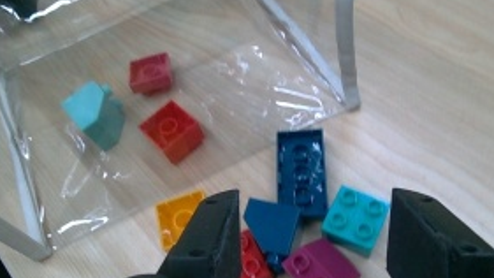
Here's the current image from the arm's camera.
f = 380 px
1. width of the teal square brick located at (x=355, y=219)? No need to be exact.
0.03m
2. Is the magenta brick located at (x=320, y=271) or is the dark blue long brick located at (x=299, y=173) the farther one from the camera?
the dark blue long brick
3. Depth to the teal square brick located at (x=355, y=219), please. No need to be exact.
0.22m
